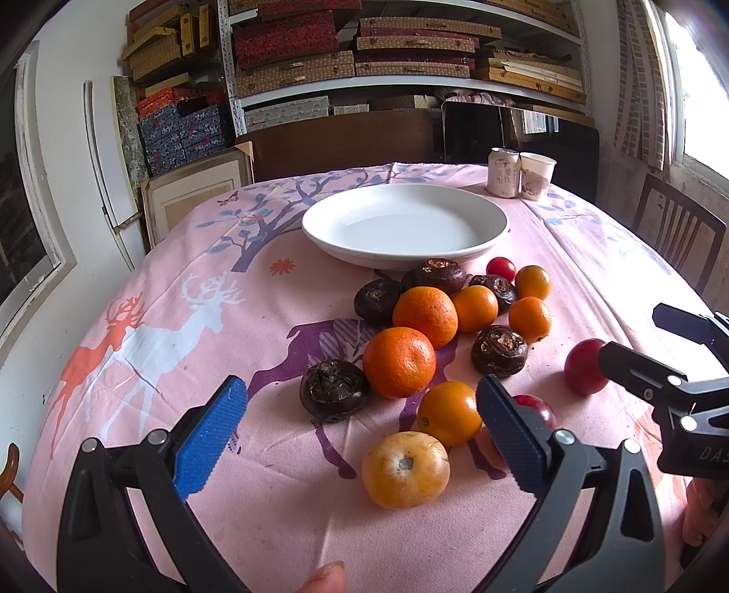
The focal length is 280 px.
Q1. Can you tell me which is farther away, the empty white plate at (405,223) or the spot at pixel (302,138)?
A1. the spot at pixel (302,138)

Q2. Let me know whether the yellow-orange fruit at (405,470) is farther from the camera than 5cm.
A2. yes

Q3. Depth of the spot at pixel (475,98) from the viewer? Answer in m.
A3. 1.01m

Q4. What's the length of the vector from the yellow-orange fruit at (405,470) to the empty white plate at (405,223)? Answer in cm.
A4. 32cm

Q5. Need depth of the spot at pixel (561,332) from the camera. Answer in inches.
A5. 8in

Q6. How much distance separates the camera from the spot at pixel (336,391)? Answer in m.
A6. 0.16m

